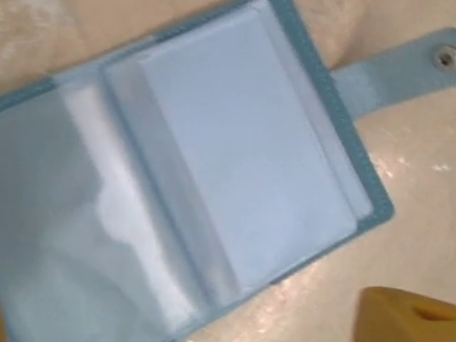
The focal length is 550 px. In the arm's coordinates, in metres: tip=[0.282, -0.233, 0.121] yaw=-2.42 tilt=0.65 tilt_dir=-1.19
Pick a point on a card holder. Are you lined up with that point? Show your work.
Card holder: pixel (126, 195)
Where the gripper would land if lowered vertically: (101, 257)
Gap right in the image ≈ 0.009 m
Gap up in the image ≈ 0.020 m
Image right, in the arm's axes = (cos(yaw), sin(yaw)) = (cos(-2.42), sin(-2.42)) = (-0.751, -0.661)
Image up, in the arm's axes = (-sin(yaw), cos(yaw)) = (0.661, -0.751)
Move = gap right × image right + gap up × image up = 0.009 × (-0.751, -0.661) + 0.020 × (0.661, -0.751) = (0.006, -0.021) m
Goal = tip + move = (0.282, -0.233) + (0.006, -0.021) = (0.288, -0.254) m
Distance to move = √(0.006² + (-0.021)²) = 0.022 m
Lined up (within 0.02 m)? 0.022 ≥ 0.02, so no
